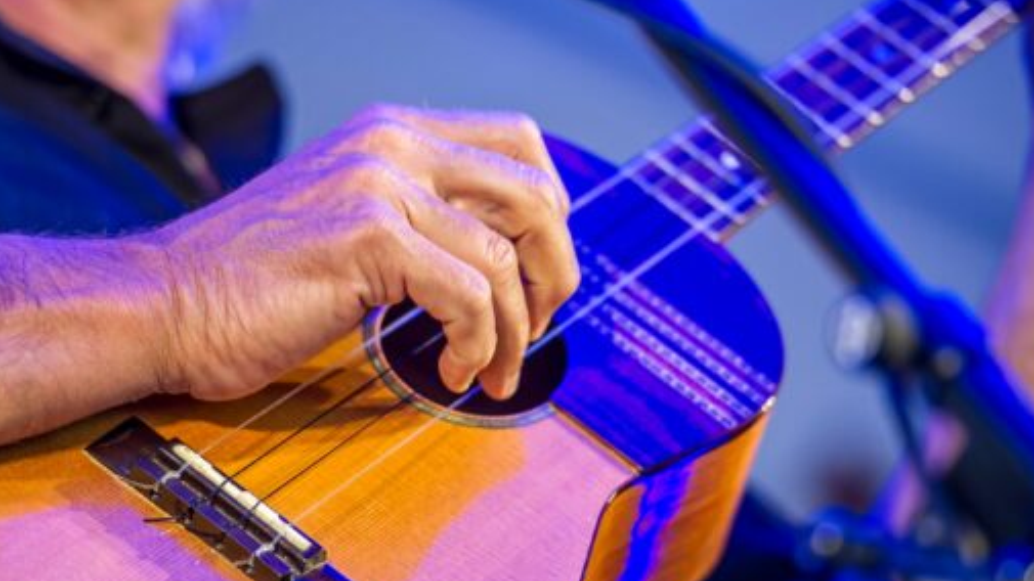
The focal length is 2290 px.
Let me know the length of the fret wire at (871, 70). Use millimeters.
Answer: 43
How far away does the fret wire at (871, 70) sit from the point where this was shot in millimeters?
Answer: 887
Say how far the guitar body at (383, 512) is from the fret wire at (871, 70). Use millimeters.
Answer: 295
